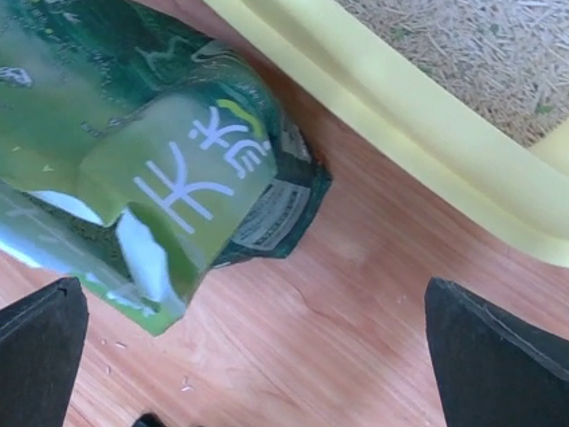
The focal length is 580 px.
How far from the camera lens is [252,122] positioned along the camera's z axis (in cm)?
24.2

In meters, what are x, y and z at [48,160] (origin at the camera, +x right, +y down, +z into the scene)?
(-0.080, -0.018, 0.190)

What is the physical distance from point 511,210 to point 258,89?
124mm

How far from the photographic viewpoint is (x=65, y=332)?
0.432ft

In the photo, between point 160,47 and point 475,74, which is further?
point 475,74

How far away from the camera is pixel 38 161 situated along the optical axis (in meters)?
0.19

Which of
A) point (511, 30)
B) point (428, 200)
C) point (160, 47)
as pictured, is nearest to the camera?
point (160, 47)

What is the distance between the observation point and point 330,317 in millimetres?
378

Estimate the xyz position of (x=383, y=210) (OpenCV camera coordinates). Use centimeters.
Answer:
(6.1, -0.2, 36.5)

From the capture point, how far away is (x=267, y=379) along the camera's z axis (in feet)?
1.28

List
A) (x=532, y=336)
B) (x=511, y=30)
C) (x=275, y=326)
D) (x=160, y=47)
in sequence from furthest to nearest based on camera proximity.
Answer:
(x=275, y=326), (x=511, y=30), (x=160, y=47), (x=532, y=336)

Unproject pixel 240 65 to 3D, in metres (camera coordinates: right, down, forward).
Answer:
(-0.021, -0.071, 0.277)

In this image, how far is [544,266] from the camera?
347 millimetres

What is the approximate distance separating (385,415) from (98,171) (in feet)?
0.88

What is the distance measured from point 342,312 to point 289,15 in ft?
0.68

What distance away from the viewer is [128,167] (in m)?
0.20

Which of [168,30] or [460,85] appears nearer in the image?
[168,30]

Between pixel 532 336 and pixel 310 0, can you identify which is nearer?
pixel 532 336

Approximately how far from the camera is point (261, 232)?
32.0 cm

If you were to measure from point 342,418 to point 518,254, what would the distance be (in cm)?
15.4

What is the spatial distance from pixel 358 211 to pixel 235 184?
6.27 inches

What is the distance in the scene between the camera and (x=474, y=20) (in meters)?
0.33

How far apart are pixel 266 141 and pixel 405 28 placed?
0.484 ft
